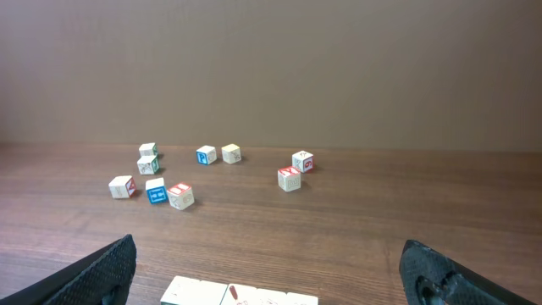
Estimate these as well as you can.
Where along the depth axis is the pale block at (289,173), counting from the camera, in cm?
47.3 cm
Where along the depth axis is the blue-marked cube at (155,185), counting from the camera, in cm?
46.2 cm
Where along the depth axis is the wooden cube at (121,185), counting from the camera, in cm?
47.9 cm
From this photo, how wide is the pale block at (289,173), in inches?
1.4 in
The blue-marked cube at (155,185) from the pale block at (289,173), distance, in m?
0.227 m
